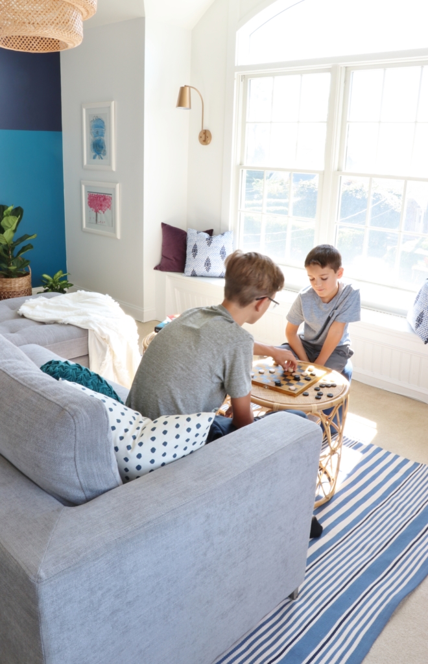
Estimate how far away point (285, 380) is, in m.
2.564
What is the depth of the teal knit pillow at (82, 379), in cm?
209.8
